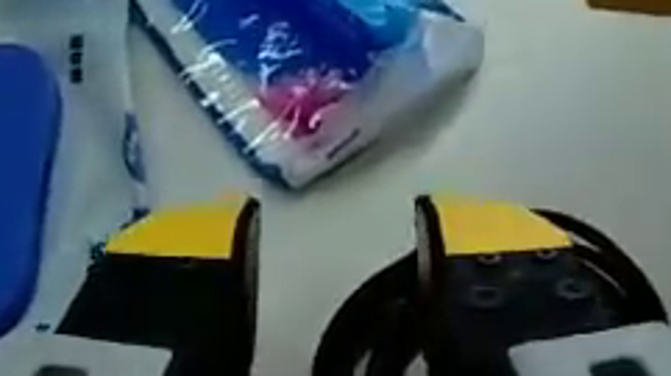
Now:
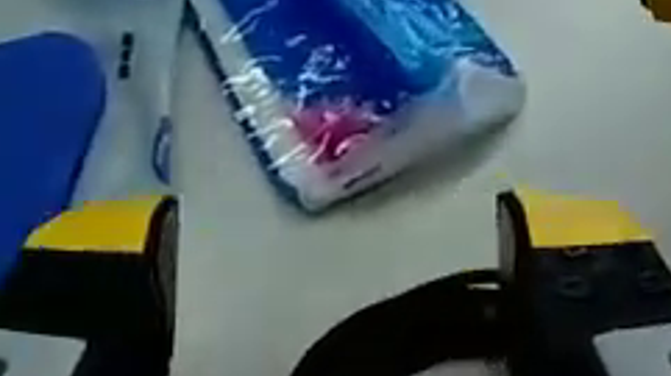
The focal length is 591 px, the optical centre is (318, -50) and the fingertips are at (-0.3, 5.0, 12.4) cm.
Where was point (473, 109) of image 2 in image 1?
[438, 64]
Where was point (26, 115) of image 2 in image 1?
out of view
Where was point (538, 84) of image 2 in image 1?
[492, 36]
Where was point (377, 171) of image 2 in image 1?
[356, 137]
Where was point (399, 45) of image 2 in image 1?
[360, 4]
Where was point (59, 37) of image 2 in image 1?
[5, 49]
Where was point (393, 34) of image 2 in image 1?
out of view
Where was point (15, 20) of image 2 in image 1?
out of view
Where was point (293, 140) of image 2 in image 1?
[264, 120]
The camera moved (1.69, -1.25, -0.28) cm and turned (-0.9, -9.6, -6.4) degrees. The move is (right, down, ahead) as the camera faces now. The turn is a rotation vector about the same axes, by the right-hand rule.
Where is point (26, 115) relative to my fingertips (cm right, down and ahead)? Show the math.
In image 1: out of view, so can't triangulate
Depth by eye: about 19.0 cm
Right of the camera: about -10.6 cm
Down from the camera: about 6.0 cm
Offset = (right, down, depth) - fingertips = (-10.6, 6.0, 19.0) - (-0.3, 5.0, 12.4) = (-10.3, 1.0, 6.6) cm
Between the fingers? no
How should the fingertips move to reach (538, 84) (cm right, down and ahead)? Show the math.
In image 1: (492, 36)
Lens distortion: too large to triangulate
Depth by eye: about 22.8 cm
Right of the camera: about 9.1 cm
Down from the camera: about 5.6 cm
Offset = (right, down, depth) - fingertips = (9.1, 5.6, 22.8) - (-0.3, 5.0, 12.4) = (9.4, 0.6, 10.4) cm
Between the fingers? no
